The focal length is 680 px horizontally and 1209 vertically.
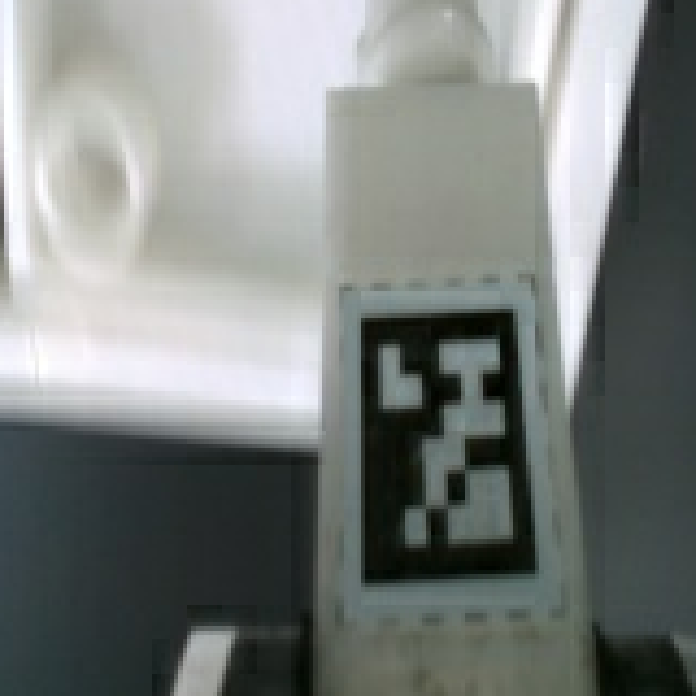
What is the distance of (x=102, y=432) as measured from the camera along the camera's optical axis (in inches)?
10.66

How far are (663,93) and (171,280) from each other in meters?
0.18

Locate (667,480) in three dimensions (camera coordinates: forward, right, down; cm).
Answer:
(27.8, 13.3, 3.1)

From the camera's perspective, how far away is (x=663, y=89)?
0.780 feet

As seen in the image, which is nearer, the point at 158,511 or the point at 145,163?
the point at 145,163

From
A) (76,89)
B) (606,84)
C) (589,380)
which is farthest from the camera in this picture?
(589,380)

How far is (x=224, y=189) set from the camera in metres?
0.25

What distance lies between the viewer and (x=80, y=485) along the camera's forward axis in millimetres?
277

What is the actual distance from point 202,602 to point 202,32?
0.435 feet

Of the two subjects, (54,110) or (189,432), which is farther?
(189,432)

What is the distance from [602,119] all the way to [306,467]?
0.13 m

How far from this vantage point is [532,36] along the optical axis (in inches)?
9.11

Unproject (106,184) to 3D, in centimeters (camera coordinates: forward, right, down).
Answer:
(24.6, -8.3, -3.2)

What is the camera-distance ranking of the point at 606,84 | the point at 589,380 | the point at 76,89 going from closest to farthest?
the point at 606,84, the point at 76,89, the point at 589,380

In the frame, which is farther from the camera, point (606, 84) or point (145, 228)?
point (145, 228)

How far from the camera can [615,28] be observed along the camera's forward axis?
0.20 m

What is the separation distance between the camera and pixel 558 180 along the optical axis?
21.8 cm

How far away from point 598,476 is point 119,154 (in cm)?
19.7

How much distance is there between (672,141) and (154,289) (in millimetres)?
191

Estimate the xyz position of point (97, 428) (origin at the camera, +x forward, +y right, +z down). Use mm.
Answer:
(270, -94, 17)

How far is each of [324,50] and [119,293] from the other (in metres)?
0.09

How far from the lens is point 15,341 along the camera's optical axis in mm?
262

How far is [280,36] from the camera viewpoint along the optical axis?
9.14 inches
